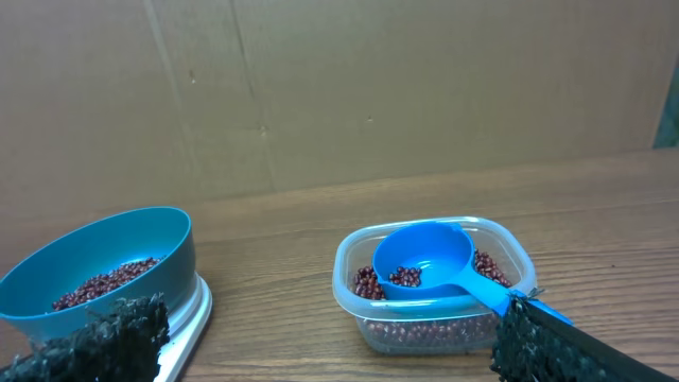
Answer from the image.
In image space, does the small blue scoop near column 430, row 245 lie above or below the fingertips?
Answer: above
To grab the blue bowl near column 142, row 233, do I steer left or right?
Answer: left
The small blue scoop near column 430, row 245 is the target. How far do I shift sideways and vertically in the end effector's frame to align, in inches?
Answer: right: 3.6 in / down: 4.7 in
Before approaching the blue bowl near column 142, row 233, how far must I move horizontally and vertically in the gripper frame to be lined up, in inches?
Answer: left: 9.1 in / down: 5.7 in
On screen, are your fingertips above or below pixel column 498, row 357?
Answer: above
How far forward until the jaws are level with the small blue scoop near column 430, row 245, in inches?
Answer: around 8.4 in
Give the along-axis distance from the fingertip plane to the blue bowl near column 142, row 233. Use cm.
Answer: around 27.1 cm
